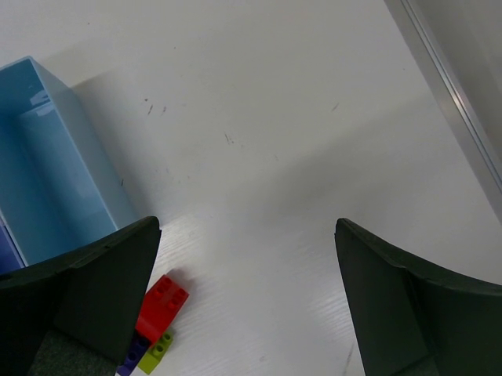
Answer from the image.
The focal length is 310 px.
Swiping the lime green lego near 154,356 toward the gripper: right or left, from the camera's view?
right

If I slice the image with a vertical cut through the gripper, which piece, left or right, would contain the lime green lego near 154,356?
left

